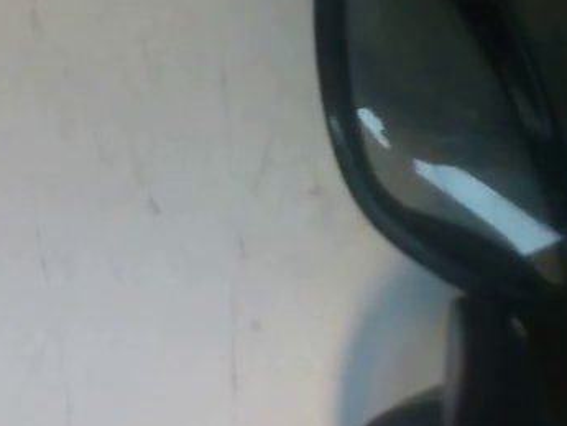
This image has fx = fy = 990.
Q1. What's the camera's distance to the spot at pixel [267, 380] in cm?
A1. roughly 14.1 centimetres

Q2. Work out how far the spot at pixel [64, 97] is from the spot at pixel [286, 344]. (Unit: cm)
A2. roughly 4.5 centimetres

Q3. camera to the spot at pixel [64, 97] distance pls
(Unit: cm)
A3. roughly 13.1 centimetres

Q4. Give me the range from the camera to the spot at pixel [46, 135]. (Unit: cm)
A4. roughly 13.4 centimetres

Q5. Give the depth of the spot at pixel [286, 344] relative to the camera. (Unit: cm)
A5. roughly 13.8 centimetres

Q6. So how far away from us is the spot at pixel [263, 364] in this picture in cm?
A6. roughly 14.0 centimetres

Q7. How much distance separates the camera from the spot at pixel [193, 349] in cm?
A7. roughly 14.0 centimetres

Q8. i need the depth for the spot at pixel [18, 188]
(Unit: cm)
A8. roughly 13.5 centimetres

